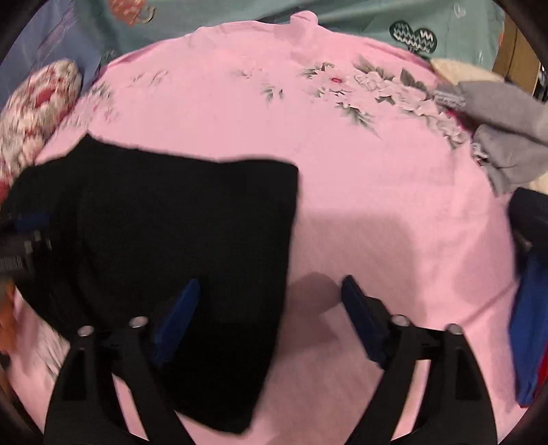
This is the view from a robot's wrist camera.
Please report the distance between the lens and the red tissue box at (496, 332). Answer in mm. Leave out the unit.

not found

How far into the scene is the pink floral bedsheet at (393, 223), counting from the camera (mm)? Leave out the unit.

139

